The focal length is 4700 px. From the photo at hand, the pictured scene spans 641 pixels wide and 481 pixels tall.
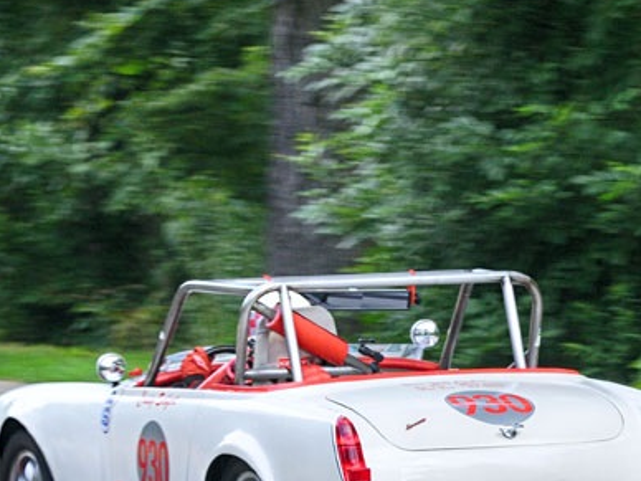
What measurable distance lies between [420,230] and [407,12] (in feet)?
5.47

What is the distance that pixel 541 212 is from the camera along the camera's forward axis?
35.1m

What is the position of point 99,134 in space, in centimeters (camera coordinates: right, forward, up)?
(-221, 4728, 106)

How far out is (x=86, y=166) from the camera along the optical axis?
1791 inches

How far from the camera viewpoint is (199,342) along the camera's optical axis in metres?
41.8

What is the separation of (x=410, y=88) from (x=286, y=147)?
1.84 metres

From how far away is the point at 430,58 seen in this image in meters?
36.0

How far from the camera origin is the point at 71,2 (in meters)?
48.0

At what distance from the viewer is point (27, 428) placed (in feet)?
76.2

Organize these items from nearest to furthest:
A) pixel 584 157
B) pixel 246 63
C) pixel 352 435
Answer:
1. pixel 352 435
2. pixel 584 157
3. pixel 246 63

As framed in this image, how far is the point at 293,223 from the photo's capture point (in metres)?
37.4

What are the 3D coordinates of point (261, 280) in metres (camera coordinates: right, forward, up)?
(-0.26, 20.90, -0.18)

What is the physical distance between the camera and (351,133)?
3658 centimetres

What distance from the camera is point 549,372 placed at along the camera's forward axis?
20670 millimetres

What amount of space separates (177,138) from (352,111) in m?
8.66

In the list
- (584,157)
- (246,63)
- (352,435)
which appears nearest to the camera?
(352,435)

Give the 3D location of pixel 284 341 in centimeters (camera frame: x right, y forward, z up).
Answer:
(-16, 2108, -45)

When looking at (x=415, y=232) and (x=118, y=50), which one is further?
(x=118, y=50)

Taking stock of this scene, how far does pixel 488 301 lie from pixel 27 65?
40.0 feet

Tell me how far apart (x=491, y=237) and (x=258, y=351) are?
1460cm

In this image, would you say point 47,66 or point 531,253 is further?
point 47,66

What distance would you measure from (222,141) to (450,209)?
32.4ft

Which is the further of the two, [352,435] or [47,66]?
[47,66]
